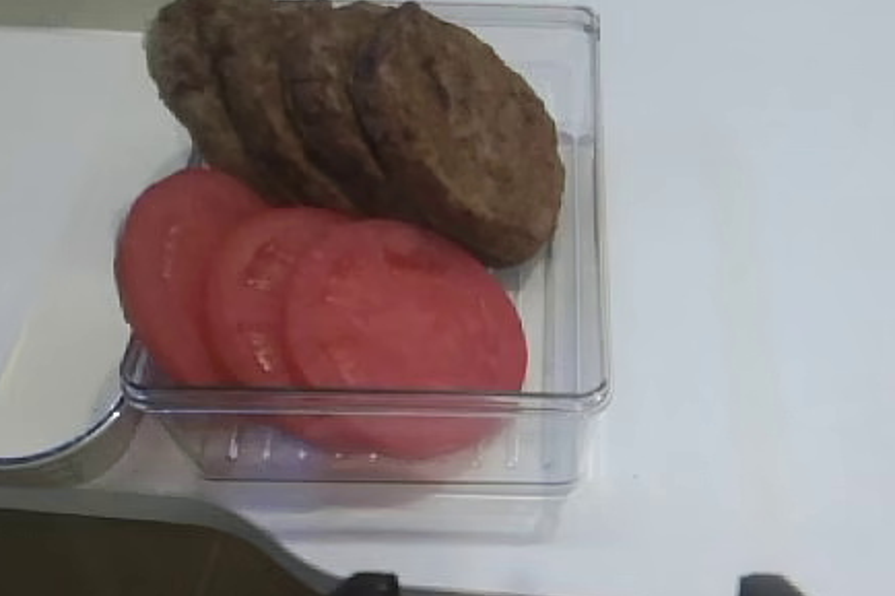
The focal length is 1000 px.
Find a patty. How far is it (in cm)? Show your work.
Pixel: (465, 137)
Opposite edges: (367, 44), (552, 229)
Span in the image = sqrt((552 - 367)**2 + (229 - 44)**2) = 262 px
Actual span ~ 8.6 cm
Distance = focal length * actual span / span in the image = 1000 * 8.6 / 262 = 32.8 cm
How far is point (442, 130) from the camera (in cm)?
33.9
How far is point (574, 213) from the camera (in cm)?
38.6
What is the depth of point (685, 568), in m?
0.30
